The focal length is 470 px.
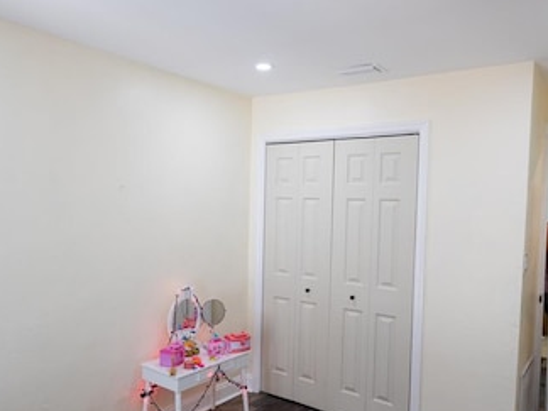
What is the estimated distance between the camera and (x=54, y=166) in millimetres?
2476

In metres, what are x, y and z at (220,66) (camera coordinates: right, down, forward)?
(-0.35, -0.87, 2.98)

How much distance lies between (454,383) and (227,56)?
8.05ft

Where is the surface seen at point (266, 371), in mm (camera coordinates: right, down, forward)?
(-79, 1391, 3890)

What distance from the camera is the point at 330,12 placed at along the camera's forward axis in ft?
6.99

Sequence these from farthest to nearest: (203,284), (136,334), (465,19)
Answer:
(203,284)
(136,334)
(465,19)

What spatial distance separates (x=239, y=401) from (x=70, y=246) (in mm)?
1968

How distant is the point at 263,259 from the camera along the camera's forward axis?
3.85 metres

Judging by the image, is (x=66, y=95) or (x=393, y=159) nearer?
(x=66, y=95)

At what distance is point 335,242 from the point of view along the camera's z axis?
3528 mm

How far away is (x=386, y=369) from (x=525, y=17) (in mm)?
2281

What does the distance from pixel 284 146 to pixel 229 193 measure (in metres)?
0.58

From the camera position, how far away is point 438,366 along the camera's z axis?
3.09 meters

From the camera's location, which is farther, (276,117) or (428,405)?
(276,117)

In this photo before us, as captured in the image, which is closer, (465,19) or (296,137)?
(465,19)

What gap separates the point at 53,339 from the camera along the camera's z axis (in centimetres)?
247

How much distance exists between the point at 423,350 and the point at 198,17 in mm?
2449

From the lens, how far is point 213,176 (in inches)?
139

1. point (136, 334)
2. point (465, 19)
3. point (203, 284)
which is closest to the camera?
point (465, 19)

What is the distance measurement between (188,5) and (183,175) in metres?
1.40

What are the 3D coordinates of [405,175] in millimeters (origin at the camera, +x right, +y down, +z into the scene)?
(861, -197, 3241)

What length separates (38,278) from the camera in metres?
2.40

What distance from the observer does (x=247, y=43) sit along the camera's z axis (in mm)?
2528
